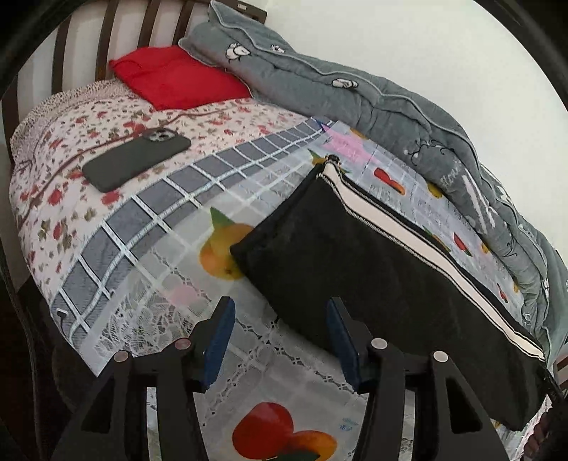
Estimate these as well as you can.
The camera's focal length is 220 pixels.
(1) Farther one, the point at <250, 191> or the red pillow seen at <178, 78>? Reply in plain English.
Solution: Between the point at <250, 191> and the red pillow seen at <178, 78>, the one lying at greater depth is the red pillow seen at <178, 78>.
(2) How far is the fruit-print cloth seen at <160, 284> from me, looking through this camera? Use m. Reply in plain English.
Solution: The camera sees the fruit-print cloth seen at <160, 284> at a depth of 0.141 meters.
(3) What's the distance from my viewpoint to the dark phone seen at <137, 160>? Use m. Reply in plain English.
Solution: By my estimate, the dark phone seen at <137, 160> is 0.203 meters from the camera.
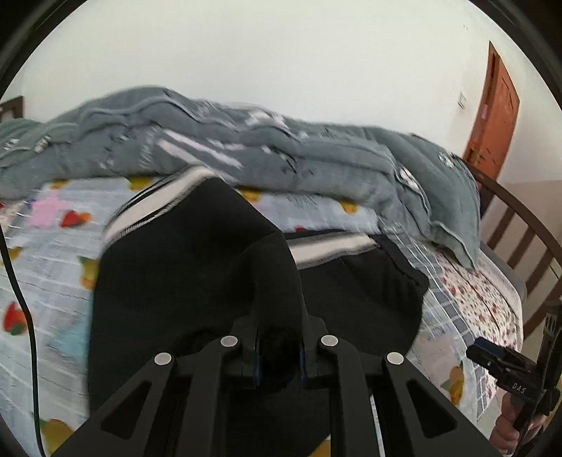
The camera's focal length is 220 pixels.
(4) Farther one, the point at <148, 90> or the black pants seen at <197, 266>? Reply in plain English.
Solution: Between the point at <148, 90> and the black pants seen at <197, 266>, the one lying at greater depth is the point at <148, 90>.
(5) How far is the point at <430, 258> from me, looking through this camera? Use m. Reply in plain English.
Solution: The camera sees the point at <430, 258> at a depth of 0.452 meters.
(6) What's the distance from my viewpoint to the point at <374, 121>? Use m. Reply in plain English.
Solution: By my estimate, the point at <374, 121> is 0.708 meters from the camera.
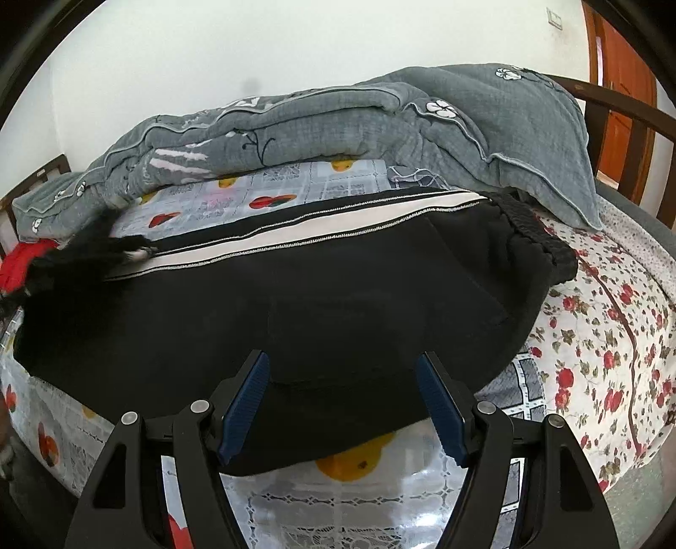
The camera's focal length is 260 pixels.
(7) Farther one, the point at <230, 295> or the grey quilt seen at <338, 127>? Reply in plain English.
Solution: Between the point at <230, 295> and the grey quilt seen at <338, 127>, the one lying at greater depth is the grey quilt seen at <338, 127>.
(8) How far is the point at <215, 347> from me, looking through this camera? Use m. Reply in plain English.
Solution: The camera sees the point at <215, 347> at a depth of 0.187 meters.
(9) What's the distance from my viewpoint to the point at <547, 226>? Use m. Reply in plain English.
Solution: By my estimate, the point at <547, 226> is 0.318 meters from the camera.
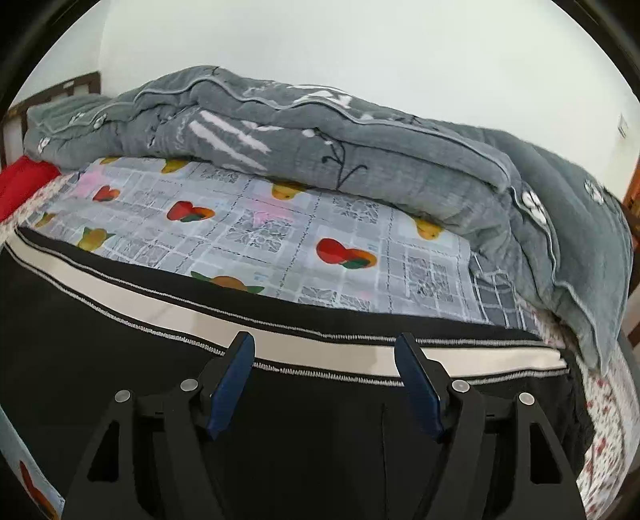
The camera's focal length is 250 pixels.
(10) How far is the fruit sheet seen at <303, 232> from me, looking through this camera? Use m. Reply in plain English.
Solution: The camera sees the fruit sheet seen at <303, 232> at a depth of 0.348 meters.
(11) What's the distance from my viewpoint to the gray blanket seen at <360, 152>? Use m. Reply in plain English.
Solution: By my estimate, the gray blanket seen at <360, 152> is 0.336 meters from the camera.
